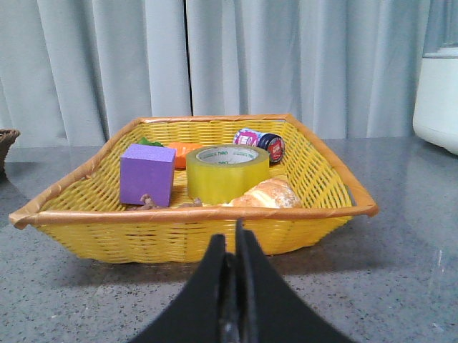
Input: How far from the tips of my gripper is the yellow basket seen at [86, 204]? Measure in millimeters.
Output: 294 millimeters
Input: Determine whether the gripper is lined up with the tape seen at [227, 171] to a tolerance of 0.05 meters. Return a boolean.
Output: false
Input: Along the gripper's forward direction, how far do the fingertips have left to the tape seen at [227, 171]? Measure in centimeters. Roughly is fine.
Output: 28 centimeters
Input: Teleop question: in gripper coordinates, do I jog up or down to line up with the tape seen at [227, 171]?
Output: down
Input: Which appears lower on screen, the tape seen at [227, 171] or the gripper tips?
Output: the gripper tips
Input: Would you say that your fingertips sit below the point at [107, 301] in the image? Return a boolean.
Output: false
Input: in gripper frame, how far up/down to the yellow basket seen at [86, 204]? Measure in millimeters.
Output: 99 millimeters down
